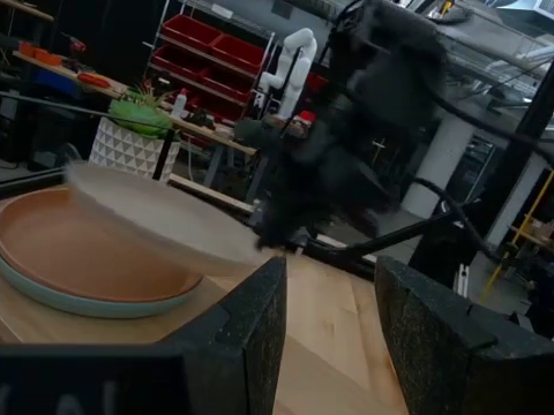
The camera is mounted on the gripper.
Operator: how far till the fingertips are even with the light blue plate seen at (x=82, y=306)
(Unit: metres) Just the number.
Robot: 0.148
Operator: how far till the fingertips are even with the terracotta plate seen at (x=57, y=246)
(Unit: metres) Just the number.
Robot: 0.229
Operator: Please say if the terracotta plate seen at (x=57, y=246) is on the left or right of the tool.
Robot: left
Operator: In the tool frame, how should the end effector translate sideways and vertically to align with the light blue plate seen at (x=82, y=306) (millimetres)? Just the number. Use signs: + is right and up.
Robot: -181, -112
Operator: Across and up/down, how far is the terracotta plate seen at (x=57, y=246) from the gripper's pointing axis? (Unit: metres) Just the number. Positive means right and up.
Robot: -0.248, -0.099
